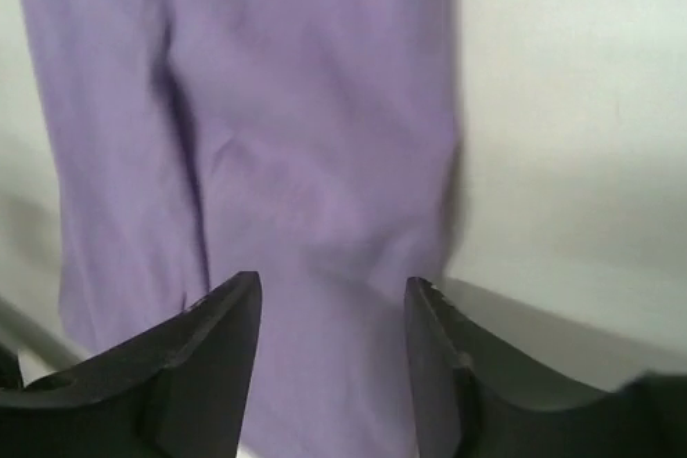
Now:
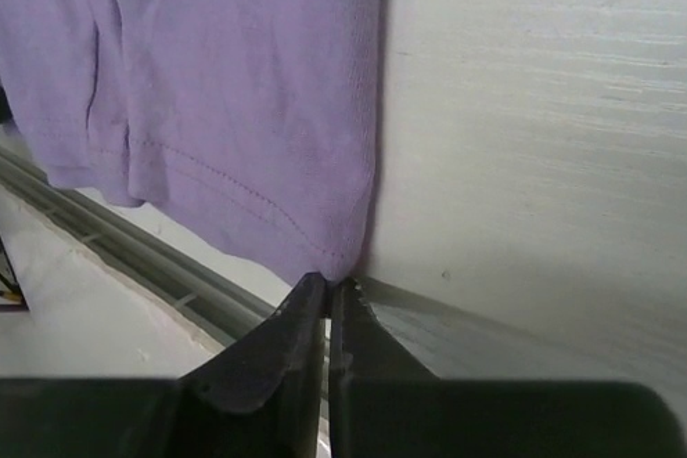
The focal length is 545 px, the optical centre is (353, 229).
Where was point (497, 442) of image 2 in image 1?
on the gripper
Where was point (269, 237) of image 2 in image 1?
out of view
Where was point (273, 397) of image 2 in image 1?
on the gripper
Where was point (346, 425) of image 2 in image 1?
on the gripper
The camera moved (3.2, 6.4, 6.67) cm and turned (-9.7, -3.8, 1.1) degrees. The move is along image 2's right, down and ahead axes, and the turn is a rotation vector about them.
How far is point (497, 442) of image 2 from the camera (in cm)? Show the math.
Same point in image 1: it moves with the camera, so can't triangulate
Depth by eye ≈ 3.3 cm
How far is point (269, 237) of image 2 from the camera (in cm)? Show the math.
Same point in image 1: out of view, so can't triangulate
Depth by eye ≈ 16.2 cm
